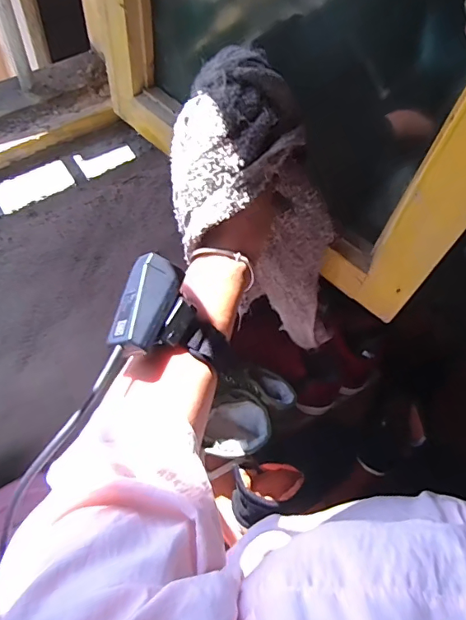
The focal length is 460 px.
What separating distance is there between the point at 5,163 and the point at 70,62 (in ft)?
0.523

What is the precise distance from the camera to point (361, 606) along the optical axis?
184 millimetres

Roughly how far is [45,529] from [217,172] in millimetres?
255

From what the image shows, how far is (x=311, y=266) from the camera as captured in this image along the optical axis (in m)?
0.416

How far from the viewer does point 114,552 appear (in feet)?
0.736

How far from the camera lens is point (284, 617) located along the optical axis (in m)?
0.188

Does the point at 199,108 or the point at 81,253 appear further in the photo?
the point at 81,253

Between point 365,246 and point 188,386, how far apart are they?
20.4 centimetres

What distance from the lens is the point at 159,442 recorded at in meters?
0.292

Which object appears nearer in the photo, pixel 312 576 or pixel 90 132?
pixel 312 576

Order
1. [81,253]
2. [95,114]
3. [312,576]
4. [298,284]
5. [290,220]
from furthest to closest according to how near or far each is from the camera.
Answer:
[81,253]
[95,114]
[298,284]
[290,220]
[312,576]

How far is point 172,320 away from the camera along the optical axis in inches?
12.52

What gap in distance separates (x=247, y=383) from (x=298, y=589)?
1.939 feet

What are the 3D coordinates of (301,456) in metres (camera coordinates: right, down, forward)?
(0.116, 0.248, 0.785)

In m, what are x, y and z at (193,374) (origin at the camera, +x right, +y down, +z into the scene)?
(-0.028, 0.045, 0.327)

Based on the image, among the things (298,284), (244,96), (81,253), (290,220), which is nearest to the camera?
(244,96)

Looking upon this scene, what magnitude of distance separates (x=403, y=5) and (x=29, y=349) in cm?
93.9

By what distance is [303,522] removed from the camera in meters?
0.442

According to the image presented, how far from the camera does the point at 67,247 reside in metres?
0.580

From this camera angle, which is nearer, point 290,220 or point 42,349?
point 290,220

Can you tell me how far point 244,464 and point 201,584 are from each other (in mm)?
588

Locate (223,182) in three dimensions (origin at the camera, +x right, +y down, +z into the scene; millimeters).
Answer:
(-7, -94, 342)

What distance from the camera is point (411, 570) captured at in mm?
198
